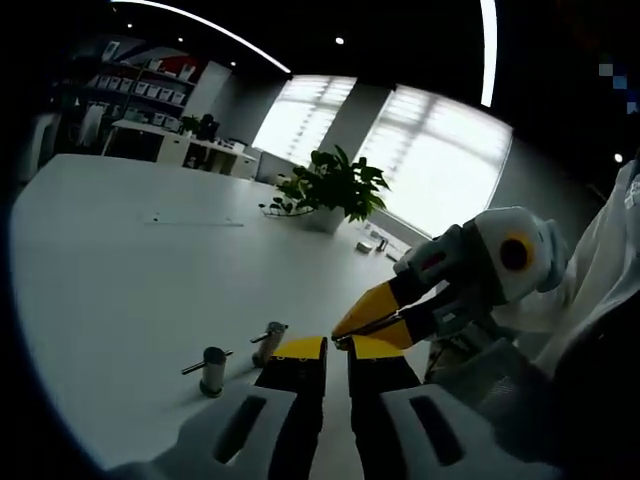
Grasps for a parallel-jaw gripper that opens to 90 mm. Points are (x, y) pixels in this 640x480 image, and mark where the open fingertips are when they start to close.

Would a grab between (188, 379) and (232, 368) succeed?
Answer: No

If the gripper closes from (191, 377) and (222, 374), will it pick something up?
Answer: No

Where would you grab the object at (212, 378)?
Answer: [[194, 356], [230, 392]]

